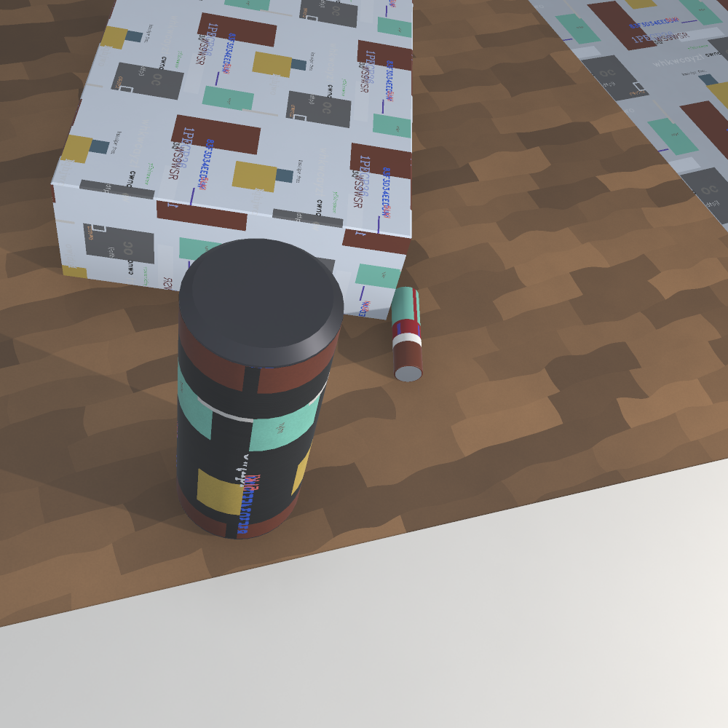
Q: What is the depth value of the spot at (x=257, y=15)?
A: That's 491 mm.
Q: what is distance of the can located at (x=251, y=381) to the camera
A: Close to 281 mm.
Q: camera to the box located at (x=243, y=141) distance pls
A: 431 mm, roughly.
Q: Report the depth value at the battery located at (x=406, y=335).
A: Somewhere near 442 mm.
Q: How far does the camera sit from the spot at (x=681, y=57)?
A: It's 2025 mm away.
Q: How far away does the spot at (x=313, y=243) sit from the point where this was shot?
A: 419 mm from the camera.
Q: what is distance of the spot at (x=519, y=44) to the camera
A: Its depth is about 629 mm.
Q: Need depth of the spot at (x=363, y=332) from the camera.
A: It's 456 mm away.
